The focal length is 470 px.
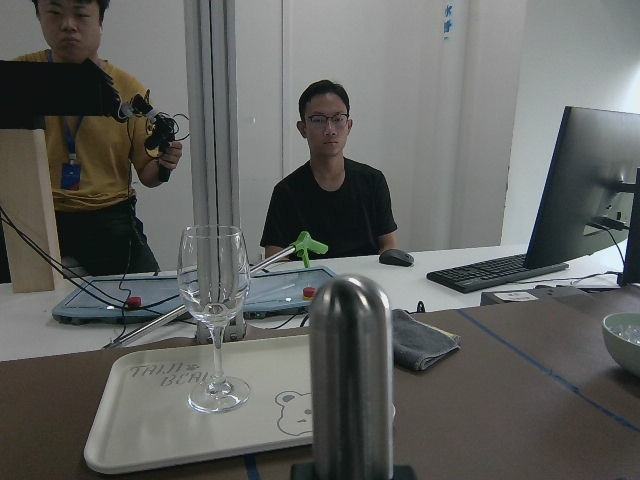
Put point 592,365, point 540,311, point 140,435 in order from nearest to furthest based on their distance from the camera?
1. point 140,435
2. point 592,365
3. point 540,311

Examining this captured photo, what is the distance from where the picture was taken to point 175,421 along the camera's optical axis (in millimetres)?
489

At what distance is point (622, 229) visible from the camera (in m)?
1.069

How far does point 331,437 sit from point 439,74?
8.712 feet

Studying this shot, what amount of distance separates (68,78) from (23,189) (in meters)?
0.286

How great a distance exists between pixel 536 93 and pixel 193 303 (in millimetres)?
2189

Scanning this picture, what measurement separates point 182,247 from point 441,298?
0.802 metres

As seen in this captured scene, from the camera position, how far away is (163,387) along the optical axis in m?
0.553

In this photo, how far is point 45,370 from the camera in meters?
0.591

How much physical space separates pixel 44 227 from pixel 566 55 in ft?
7.481

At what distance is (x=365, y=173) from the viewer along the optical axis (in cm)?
174.8

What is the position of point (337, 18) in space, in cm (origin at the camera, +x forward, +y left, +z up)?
(251.9, -9.2, 121.5)

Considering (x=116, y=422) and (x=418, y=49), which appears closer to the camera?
(x=116, y=422)

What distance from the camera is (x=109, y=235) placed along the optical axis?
1.500m

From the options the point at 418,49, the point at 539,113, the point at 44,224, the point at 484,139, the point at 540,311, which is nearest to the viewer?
the point at 540,311

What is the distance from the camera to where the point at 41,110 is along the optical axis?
107.8cm

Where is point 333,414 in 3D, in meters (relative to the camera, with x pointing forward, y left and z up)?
(0.120, -0.003, -0.044)

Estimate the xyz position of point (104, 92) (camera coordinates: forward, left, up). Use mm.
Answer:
(1125, 523, 364)

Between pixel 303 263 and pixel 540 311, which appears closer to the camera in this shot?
pixel 540 311

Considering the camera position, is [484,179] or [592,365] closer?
[592,365]

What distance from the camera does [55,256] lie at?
1200 mm

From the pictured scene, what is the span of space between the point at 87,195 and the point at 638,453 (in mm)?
1624

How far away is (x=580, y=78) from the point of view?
2.244 metres
